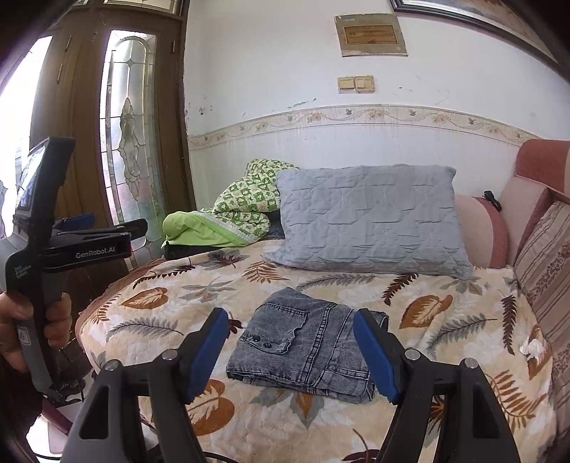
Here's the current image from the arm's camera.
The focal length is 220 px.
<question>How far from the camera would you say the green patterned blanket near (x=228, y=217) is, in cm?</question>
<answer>79.2 cm</answer>
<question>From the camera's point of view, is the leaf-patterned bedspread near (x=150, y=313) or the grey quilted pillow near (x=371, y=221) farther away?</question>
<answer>the grey quilted pillow</answer>
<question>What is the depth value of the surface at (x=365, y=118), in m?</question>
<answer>0.812 m</answer>
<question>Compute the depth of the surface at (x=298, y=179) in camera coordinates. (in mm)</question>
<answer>741 mm</answer>
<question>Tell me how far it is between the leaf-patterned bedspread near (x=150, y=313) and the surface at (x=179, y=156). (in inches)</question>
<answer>41.9 in</answer>
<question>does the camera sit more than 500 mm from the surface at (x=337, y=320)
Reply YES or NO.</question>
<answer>NO</answer>
